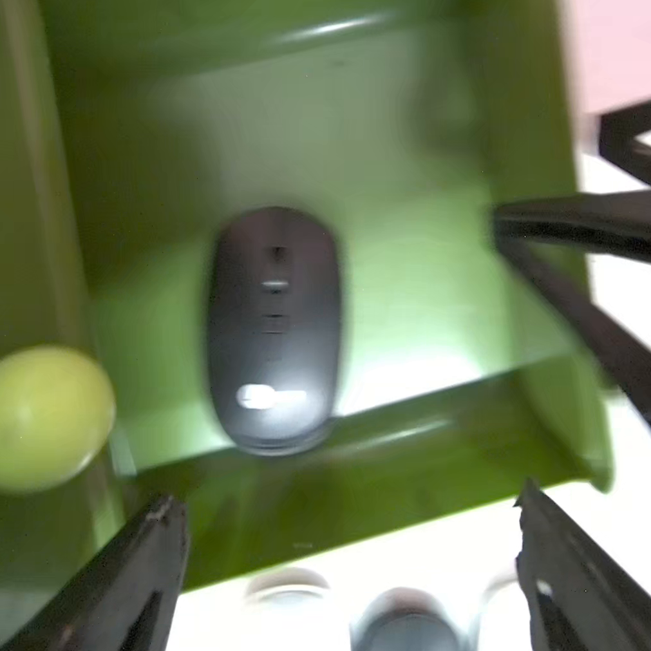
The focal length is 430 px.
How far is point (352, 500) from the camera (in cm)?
18.2
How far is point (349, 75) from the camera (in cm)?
18.7
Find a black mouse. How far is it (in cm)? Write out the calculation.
Pixel: (277, 304)
Edge pixels: (274, 207), (274, 454)
Apparent size = 454 - 207 = 247 px
Real size ≈ 10.2 cm
Distance from the camera = focal length * real size / apparent size = 430 * 10.2 / 247 = 17.8 cm
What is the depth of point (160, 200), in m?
0.190
